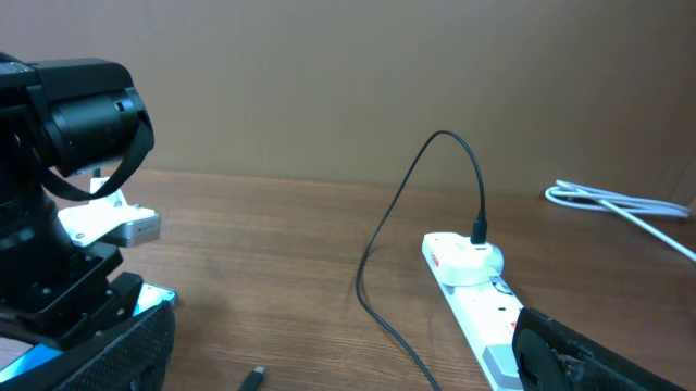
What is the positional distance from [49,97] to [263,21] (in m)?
0.405

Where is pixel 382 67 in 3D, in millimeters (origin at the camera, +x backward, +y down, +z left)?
(-563, -203, -60)

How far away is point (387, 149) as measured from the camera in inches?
24.51

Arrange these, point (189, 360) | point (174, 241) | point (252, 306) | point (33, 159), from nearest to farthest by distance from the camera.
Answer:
1. point (33, 159)
2. point (189, 360)
3. point (252, 306)
4. point (174, 241)

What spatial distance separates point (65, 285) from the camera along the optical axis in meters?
0.229

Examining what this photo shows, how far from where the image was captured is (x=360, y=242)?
18.60 inches

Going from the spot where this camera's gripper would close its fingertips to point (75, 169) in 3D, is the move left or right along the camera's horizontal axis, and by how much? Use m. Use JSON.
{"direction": "left", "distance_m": 0.170}

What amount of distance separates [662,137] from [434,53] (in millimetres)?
403

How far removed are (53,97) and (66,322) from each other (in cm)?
14.1

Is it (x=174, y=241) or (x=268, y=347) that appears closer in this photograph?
(x=268, y=347)

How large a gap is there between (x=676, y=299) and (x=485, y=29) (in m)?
0.424

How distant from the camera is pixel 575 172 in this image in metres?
0.613

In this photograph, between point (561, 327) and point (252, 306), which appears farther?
point (252, 306)

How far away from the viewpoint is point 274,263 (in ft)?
1.388

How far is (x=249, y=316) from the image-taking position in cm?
34.4

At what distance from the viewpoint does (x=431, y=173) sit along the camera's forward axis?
637mm

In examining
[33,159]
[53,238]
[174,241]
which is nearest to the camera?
[33,159]

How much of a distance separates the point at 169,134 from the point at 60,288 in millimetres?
469

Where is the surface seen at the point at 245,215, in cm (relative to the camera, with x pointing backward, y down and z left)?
(-52.4, 3.1, 14.7)

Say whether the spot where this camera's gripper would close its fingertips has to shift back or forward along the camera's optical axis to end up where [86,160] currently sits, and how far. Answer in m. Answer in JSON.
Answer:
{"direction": "forward", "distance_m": 0.129}

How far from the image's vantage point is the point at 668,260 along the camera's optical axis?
1.547 ft

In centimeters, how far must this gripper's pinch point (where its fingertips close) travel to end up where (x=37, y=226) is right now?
22.9

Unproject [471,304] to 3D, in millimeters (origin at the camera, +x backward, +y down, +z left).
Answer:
(-343, 108, -124)

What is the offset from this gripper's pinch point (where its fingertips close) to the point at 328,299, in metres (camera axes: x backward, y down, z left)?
(-0.277, 0.076, 0.016)

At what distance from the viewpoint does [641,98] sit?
0.550 m

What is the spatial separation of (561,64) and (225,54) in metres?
0.531

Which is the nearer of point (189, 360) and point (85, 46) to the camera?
point (189, 360)
